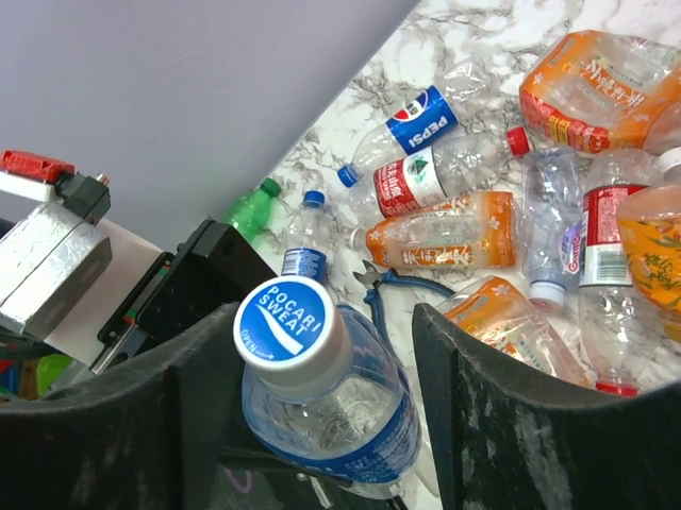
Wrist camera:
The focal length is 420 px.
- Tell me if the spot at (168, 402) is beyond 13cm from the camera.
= no
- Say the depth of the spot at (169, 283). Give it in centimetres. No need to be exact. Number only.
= 19
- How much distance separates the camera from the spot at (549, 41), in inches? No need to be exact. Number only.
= 21
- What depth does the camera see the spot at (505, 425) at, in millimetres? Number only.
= 65
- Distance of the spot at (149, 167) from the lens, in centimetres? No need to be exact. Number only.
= 66
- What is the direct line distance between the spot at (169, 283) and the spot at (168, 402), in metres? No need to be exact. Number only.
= 0.11
